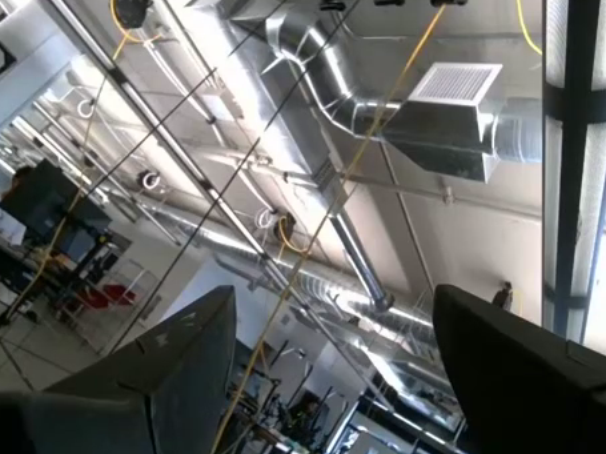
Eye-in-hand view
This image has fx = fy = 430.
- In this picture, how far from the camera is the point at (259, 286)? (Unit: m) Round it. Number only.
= 5.2
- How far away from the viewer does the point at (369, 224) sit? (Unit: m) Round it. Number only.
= 3.8
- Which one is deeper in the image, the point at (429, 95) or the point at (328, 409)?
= point at (328, 409)
